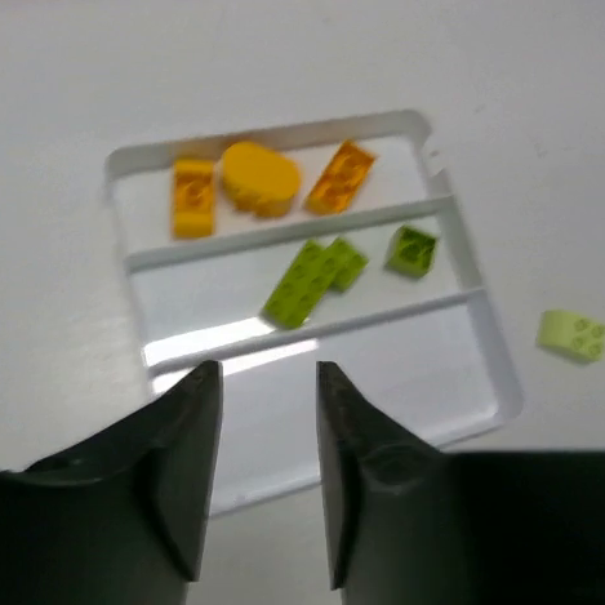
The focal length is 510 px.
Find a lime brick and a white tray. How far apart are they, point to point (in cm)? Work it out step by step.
Lime brick: at (412, 252), depth ≈ 41.2 cm
White tray: at (419, 345), depth ≈ 40.7 cm
Gap in the image plane ≈ 7.5 cm
Depth gap = 41.2 - 40.7 = 0.5 cm
Distance = √(gap in the image plane² + depth gap²) = √(7.5² + 0.5²) = 7.5 cm
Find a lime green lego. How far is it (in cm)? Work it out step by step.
Pixel: (569, 334)
Opposite edges: (565, 356), (579, 315)
Size in the image = √((579 - 565)² + (356 - 315)²) = 43 px
Real size ≈ 3.5 cm
Distance = focal length × real size / size in the image = 510 × 3.5 / 43 = 41.5 cm
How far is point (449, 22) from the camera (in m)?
0.497
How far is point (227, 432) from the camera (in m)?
0.366
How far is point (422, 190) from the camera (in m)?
0.442
